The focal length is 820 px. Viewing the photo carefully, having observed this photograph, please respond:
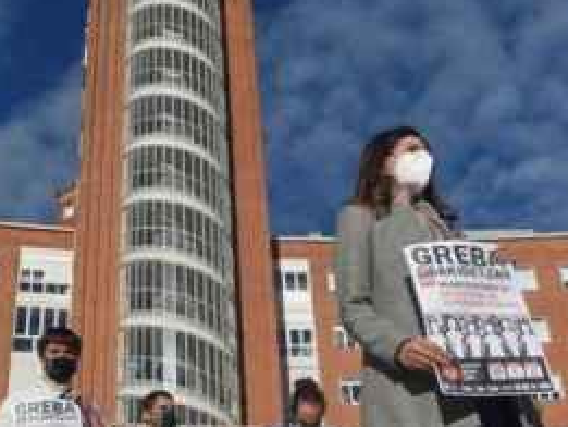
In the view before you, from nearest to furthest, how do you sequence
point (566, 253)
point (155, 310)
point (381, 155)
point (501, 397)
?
1. point (501, 397)
2. point (381, 155)
3. point (155, 310)
4. point (566, 253)

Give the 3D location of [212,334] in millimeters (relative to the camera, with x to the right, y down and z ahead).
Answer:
(-3397, 5673, 38180)

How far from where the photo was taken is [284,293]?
167ft

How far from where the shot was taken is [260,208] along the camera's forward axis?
45533mm

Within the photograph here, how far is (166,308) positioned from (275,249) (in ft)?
52.0

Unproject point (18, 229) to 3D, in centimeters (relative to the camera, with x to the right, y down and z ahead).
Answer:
(-1627, 95, 4886)

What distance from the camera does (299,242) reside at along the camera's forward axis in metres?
52.9

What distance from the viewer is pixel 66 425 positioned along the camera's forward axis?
517cm

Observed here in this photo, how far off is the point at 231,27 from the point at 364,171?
4952 centimetres

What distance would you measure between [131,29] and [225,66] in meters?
6.65

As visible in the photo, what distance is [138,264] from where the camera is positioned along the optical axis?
3883cm

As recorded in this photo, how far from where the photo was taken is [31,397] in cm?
529

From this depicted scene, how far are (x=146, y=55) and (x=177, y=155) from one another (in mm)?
6700

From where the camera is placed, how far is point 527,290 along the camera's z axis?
178 ft

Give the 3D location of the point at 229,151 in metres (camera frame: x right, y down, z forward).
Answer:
(-3.19, -3.53, 47.35)

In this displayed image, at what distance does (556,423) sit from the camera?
157 ft

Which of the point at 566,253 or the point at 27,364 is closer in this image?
the point at 27,364

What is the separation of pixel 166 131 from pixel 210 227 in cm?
570

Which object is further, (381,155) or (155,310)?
(155,310)

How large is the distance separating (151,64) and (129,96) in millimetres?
2231

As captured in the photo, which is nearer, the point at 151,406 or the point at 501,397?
the point at 501,397

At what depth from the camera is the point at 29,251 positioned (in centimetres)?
4827

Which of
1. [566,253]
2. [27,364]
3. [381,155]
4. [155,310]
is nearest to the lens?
[381,155]
